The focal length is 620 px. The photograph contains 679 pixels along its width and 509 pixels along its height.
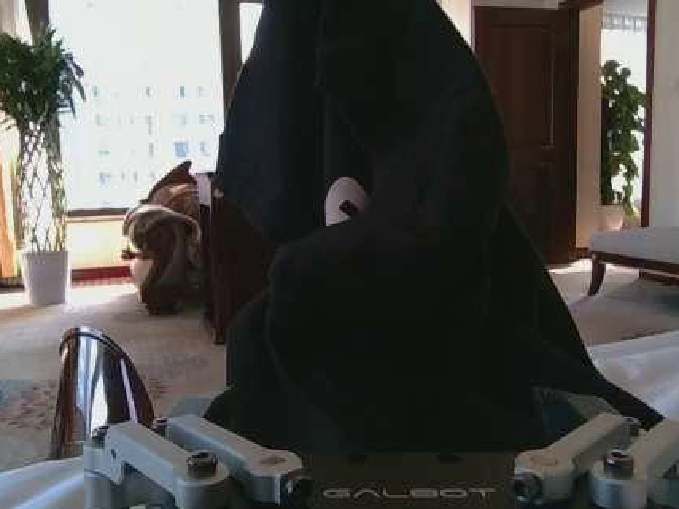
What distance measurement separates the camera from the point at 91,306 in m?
3.750

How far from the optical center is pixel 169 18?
4.724 m

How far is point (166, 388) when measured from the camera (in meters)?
2.320

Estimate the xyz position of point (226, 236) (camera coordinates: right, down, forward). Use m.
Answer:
(-0.521, -0.085, 2.904)

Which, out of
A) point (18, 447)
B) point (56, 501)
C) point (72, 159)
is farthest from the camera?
point (72, 159)

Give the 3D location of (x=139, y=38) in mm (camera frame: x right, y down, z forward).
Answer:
(-1485, -1602, 4649)

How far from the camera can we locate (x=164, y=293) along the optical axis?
11.491 ft

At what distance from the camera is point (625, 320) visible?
3.124 m

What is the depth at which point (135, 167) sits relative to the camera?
4658 millimetres

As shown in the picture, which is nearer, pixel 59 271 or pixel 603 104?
pixel 59 271

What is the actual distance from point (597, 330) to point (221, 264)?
5.973 ft

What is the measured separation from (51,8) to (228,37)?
1.251 meters

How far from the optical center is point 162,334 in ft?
10.105

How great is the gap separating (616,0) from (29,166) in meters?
4.263

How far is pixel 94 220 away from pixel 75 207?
17.8cm

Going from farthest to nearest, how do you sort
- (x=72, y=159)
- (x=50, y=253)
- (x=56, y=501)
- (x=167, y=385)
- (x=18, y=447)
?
(x=72, y=159), (x=50, y=253), (x=167, y=385), (x=18, y=447), (x=56, y=501)

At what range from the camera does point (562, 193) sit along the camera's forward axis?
4.900m

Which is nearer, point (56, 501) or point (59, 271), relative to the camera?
point (56, 501)

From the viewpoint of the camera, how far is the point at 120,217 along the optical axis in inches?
179.03

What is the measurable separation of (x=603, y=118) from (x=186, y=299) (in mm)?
3753

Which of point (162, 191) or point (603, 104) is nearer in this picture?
point (162, 191)

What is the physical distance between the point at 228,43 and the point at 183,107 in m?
0.624

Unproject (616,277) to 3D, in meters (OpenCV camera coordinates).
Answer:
(1.909, 0.159, 4.234)
